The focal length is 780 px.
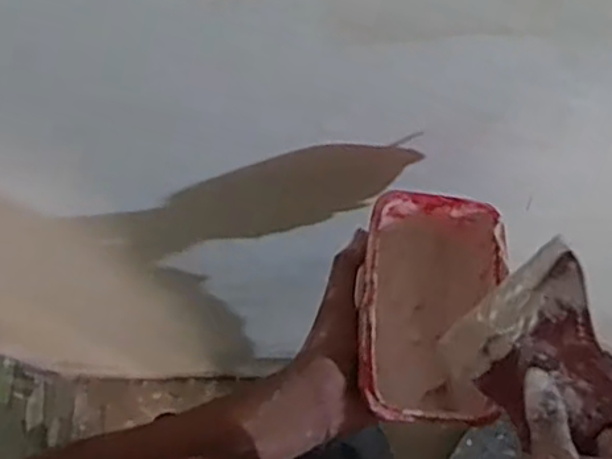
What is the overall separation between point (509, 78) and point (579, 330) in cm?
16.2

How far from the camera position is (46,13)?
1.349ft

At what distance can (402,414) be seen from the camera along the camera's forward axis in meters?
0.51

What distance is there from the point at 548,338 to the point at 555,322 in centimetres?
1.2

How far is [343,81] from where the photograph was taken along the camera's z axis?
1.666ft

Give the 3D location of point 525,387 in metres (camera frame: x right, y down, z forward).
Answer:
(0.138, 0.099, 0.488)

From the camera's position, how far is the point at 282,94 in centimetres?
51.9

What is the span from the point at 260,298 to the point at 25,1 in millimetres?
841

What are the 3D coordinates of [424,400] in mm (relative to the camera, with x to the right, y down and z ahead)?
(88, 128, 583)

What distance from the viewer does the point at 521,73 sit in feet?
1.59

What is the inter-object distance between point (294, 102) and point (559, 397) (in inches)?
10.12

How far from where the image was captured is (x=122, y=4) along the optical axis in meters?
0.40

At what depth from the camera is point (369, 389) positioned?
1.686 ft

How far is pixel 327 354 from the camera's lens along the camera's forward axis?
0.57m

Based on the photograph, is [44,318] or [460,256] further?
[44,318]

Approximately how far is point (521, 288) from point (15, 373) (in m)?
1.48

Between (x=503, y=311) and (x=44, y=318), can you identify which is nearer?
(x=503, y=311)

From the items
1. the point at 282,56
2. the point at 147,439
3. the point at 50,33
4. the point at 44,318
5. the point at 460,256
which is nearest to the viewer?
the point at 50,33

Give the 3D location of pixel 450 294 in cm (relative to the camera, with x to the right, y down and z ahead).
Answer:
(11.2, 5.1, 60.2)

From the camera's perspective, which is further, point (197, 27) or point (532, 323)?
point (532, 323)

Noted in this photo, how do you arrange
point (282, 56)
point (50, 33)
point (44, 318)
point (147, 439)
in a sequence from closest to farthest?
point (50, 33)
point (282, 56)
point (147, 439)
point (44, 318)

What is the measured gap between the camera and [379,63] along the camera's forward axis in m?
0.48

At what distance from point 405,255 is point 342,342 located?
0.09 metres
